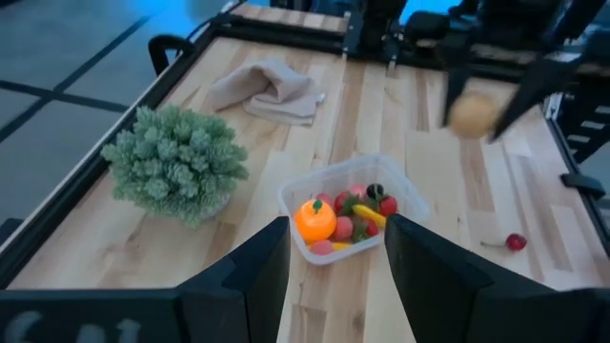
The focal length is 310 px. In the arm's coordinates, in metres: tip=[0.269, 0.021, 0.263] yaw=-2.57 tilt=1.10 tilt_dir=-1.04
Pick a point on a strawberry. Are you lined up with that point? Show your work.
Strawberry: pixel (388, 205)
Going straight down, the gripper lands: below the image
Gap right in the image ≈ 0.118 m
Gap up in the image ≈ 0.194 m
Image right, in the arm's axes = (cos(yaw), sin(yaw)) = (cos(-2.57), sin(-2.57)) = (-0.841, -0.541)
Image up, in the arm's axes = (-sin(yaw), cos(yaw)) = (0.541, -0.841)
Move = gap right × image right + gap up × image up = 0.118 × (-0.841, -0.541) + 0.194 × (0.541, -0.841) = (0.006, -0.227) m
Goal = tip + move = (0.269, 0.021) + (0.006, -0.227) = (0.275, -0.206) m
Length of the move = √(0.006² + (-0.227)²) = 0.227 m
Lined up (within 0.02 m)? 0.227 ≥ 0.02, so no
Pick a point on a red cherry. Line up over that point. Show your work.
Red cherry: pixel (516, 243)
Going straight down, the gripper lands: below the image
Gap right in the image ≈ 0.285 m
Gap up in the image ≈ 0.149 m
Image right, in the arm's axes = (cos(yaw), sin(yaw)) = (cos(-2.57), sin(-2.57)) = (-0.841, -0.541)
Image up, in the arm's axes = (-sin(yaw), cos(yaw)) = (0.541, -0.841)
Move = gap right × image right + gap up × image up = 0.285 × (-0.841, -0.541) + 0.149 × (0.541, -0.841) = (-0.159, -0.279) m
Goal = tip + move = (0.269, 0.021) + (-0.159, -0.279) = (0.110, -0.258) m
Length of the move = √((-0.159)² + (-0.279)²) = 0.321 m
Lined up to begin with (within 0.02 m)? 0.321 ≥ 0.02, so no
